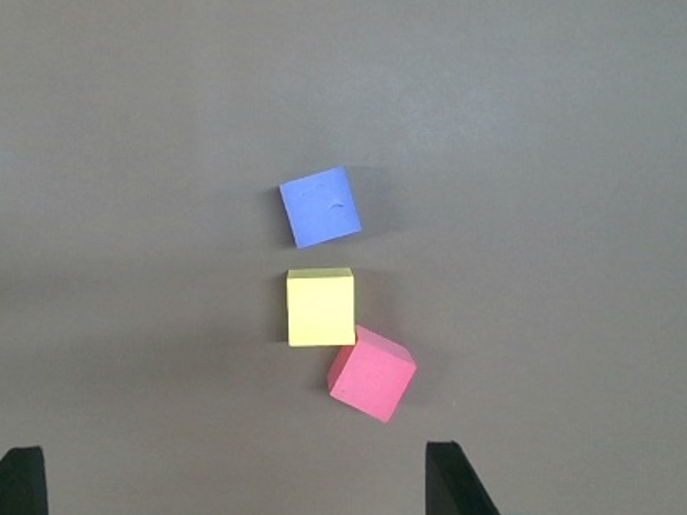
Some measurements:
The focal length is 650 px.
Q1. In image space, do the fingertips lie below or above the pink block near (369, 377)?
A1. below

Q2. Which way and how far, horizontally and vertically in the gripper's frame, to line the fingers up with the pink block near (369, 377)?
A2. 0.097 m to the right; 0.131 m down

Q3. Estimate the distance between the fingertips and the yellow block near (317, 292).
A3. 0.418 m

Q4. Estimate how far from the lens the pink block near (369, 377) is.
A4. 0.587 m

